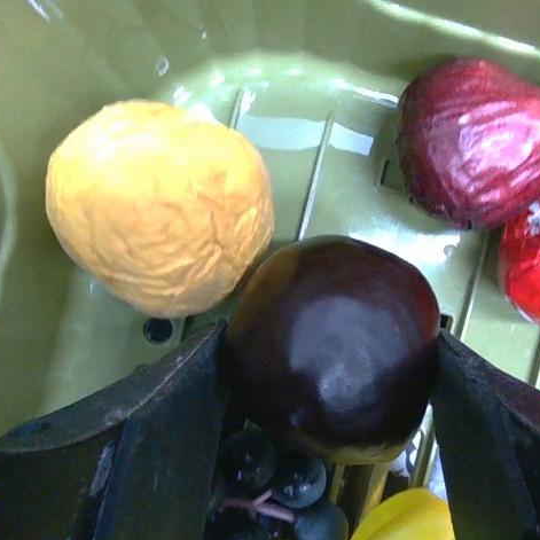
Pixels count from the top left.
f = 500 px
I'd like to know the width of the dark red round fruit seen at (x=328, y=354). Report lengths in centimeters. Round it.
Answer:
Maybe 5 cm.
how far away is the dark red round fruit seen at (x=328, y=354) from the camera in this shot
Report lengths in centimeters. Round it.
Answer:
11 cm or so.
